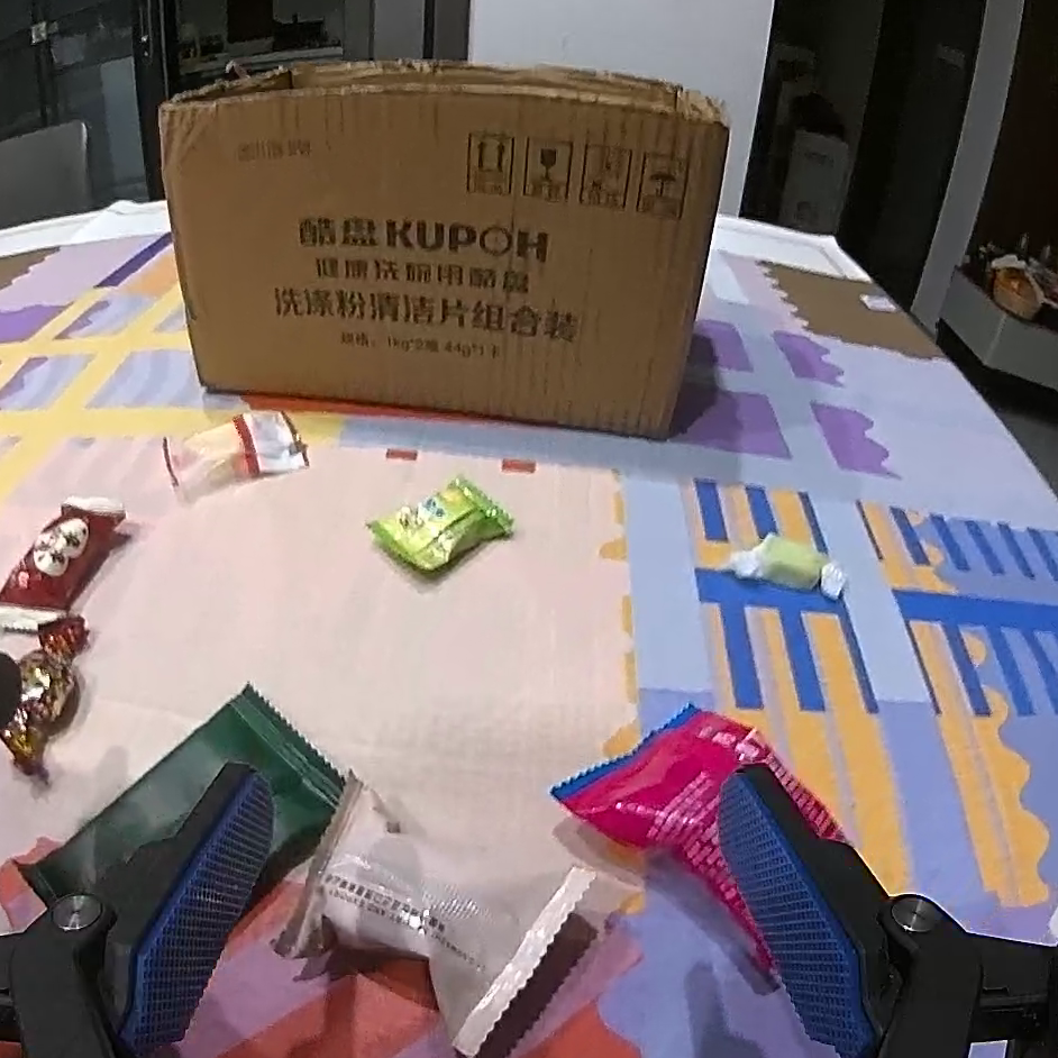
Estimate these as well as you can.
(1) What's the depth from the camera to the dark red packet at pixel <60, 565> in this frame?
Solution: 21.9 cm
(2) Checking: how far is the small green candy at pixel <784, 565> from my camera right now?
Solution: 24.5 cm
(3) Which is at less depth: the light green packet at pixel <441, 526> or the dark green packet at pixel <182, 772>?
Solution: the dark green packet
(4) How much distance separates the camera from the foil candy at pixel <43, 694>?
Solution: 18.3 cm
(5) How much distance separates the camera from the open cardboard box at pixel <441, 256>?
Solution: 25.6 cm
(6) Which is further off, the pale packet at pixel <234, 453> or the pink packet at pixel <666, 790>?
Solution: the pale packet
